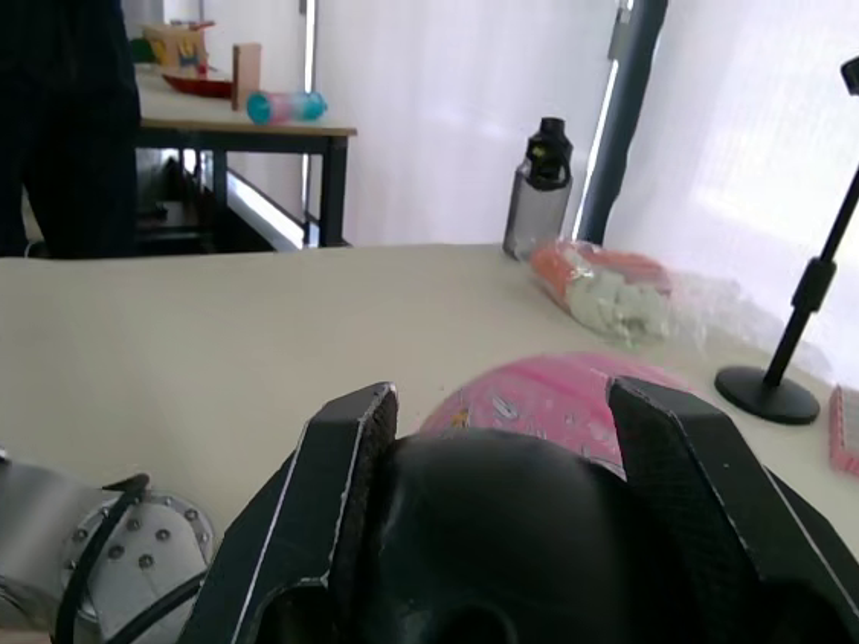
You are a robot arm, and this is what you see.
Q: How broad is the bottle near column 543, row 179?
A: 0.081 metres
B: 0.151 metres
A: A
